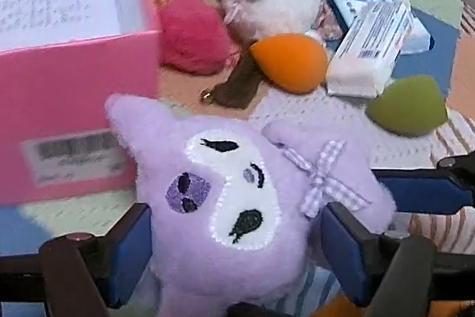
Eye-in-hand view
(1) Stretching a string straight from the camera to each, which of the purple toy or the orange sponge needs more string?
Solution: the orange sponge
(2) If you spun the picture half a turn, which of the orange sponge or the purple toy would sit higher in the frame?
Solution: the purple toy
